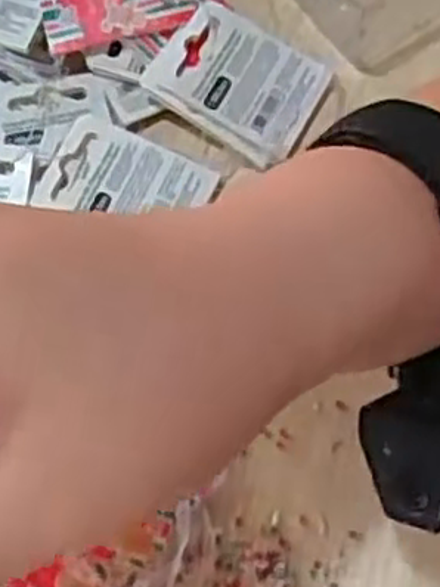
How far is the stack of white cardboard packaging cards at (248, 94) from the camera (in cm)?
38.4
